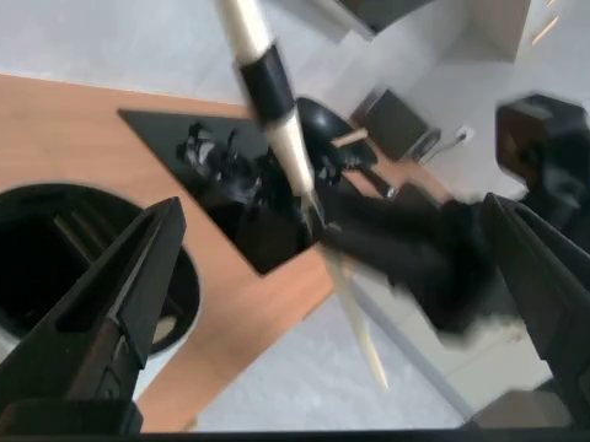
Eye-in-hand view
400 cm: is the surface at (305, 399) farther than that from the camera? no
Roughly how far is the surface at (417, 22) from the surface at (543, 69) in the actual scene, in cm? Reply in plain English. Taking depth into account, the surface at (417, 22) and the surface at (543, 69) are 82.4 cm apart.
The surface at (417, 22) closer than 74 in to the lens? yes
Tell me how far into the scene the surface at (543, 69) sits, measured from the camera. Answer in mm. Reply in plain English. The camera sees the surface at (543, 69) at a depth of 1870 mm.
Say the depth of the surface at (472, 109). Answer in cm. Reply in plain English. In this image, the depth of the surface at (472, 109) is roughly 203.1 cm.
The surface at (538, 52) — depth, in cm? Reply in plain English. From the viewpoint of this photo, the surface at (538, 52) is 186.3 cm away.
